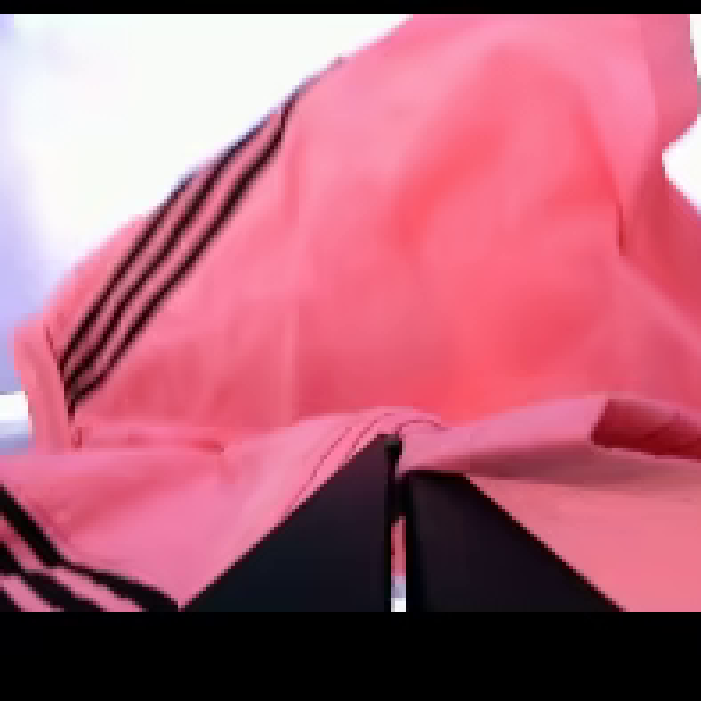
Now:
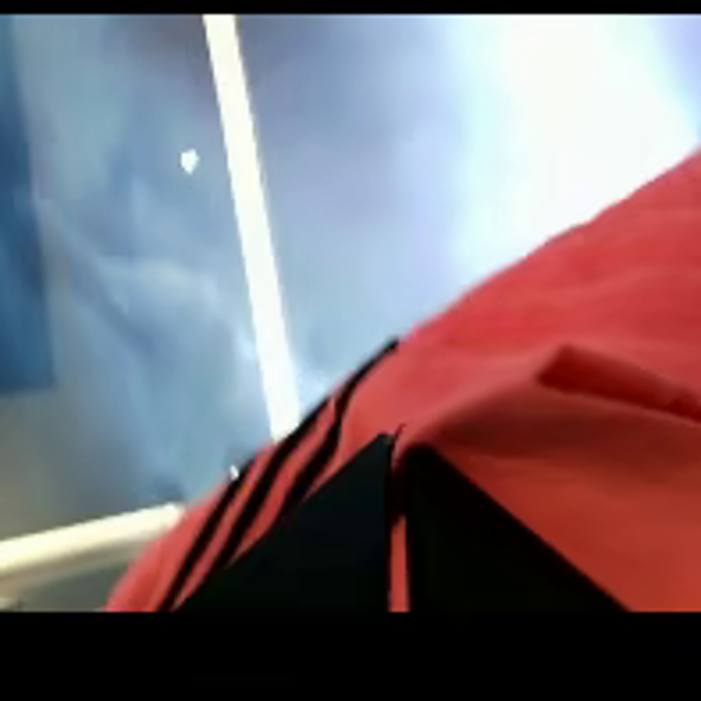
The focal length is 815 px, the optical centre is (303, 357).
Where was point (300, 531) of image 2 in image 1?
on the gripper
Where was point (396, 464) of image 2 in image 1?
on the gripper
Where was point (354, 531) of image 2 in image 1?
on the gripper
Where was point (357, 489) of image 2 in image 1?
on the gripper
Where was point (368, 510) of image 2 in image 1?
on the gripper
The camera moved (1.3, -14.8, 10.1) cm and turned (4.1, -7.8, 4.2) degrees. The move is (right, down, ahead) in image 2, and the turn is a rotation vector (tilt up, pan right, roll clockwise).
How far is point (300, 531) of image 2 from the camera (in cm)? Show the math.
Same point in image 1: it moves with the camera, so can't triangulate
Estimated depth ≈ 12.0 cm
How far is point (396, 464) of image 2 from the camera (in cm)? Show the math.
Same point in image 1: it moves with the camera, so can't triangulate
Estimated depth ≈ 15.1 cm
